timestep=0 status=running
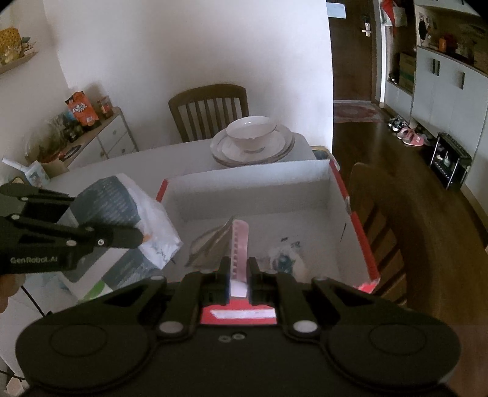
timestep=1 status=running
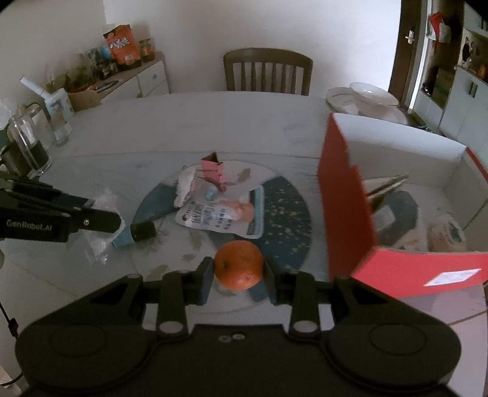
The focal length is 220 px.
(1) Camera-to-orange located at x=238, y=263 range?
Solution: Around 5 inches.
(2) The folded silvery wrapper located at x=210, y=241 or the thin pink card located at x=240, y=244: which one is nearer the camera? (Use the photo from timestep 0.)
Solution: The thin pink card.
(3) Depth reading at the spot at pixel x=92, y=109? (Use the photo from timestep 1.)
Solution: Around 25 inches.
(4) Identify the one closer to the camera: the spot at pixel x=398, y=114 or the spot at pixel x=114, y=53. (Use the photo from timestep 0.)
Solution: The spot at pixel x=114, y=53.
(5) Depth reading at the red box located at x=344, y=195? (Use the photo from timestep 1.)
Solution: Around 8 inches.
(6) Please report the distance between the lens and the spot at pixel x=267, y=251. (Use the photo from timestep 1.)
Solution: Around 10 inches.
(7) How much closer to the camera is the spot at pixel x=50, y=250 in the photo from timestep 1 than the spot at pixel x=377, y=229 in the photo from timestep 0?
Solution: 7 inches.
